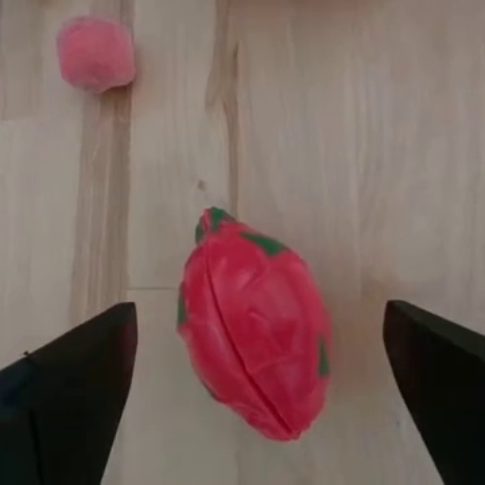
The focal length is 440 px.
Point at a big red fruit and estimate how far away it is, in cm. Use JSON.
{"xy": [256, 332], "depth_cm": 12.4}
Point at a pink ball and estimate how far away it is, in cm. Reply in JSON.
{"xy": [94, 39], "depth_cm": 17.4}
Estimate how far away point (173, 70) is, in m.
0.188
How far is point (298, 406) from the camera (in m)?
0.128
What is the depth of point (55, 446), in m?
0.066
